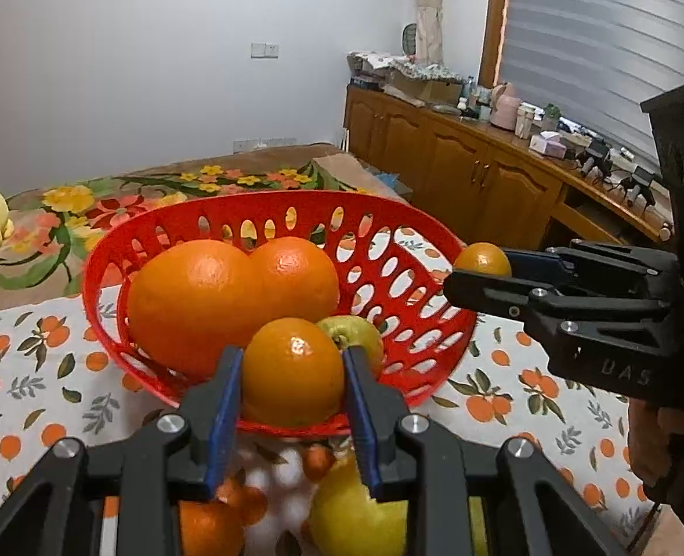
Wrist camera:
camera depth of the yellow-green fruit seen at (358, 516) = 0.14 m
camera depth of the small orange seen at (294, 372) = 0.10 m
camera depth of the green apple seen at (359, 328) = 0.22 m
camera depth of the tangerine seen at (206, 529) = 0.13 m
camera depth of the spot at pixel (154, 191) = 1.05 m
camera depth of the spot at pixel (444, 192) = 1.70 m
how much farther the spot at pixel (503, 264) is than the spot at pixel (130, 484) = 0.12 m
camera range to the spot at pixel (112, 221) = 0.89 m
